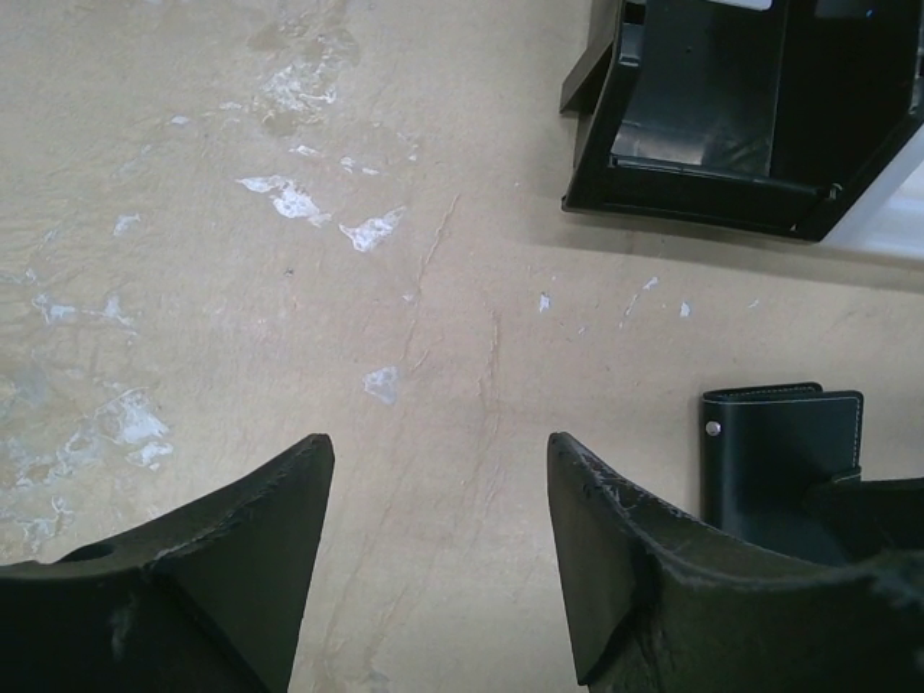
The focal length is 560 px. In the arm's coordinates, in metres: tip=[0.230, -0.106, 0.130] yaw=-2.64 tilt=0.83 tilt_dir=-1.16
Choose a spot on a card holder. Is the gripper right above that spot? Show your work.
Card holder: pixel (777, 441)
Spot straight below the gripper: (424, 402)
Gap right in the picture ≈ 0.168 m
Gap up in the picture ≈ -0.018 m
Picture right, in the arm's axes = (cos(yaw), sin(yaw)) = (cos(-2.64), sin(-2.64)) = (-0.877, -0.481)
Picture up, in the arm's axes = (-sin(yaw), cos(yaw)) = (0.481, -0.877)
Move = gap right · picture right + gap up · picture up = 0.168 · (-0.877, -0.481) + (-0.018) · (0.481, -0.877) = (-0.156, -0.065) m
Target = tip + move = (0.230, -0.106) + (-0.156, -0.065) = (0.074, -0.171) m
Distance to move = √((-0.156)² + (-0.065)²) = 0.169 m
Lined up (within 0.02 m)? 0.169 ≥ 0.02, so no
